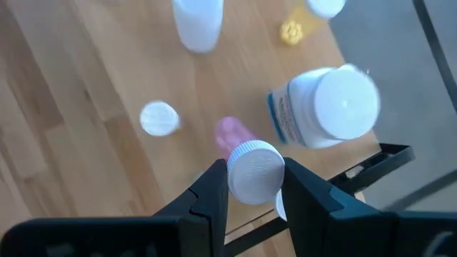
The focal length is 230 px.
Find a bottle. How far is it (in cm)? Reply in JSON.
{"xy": [254, 160], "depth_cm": 9.6}
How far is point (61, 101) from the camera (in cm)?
31.0
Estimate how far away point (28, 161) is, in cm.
30.4
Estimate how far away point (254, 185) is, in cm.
9.8
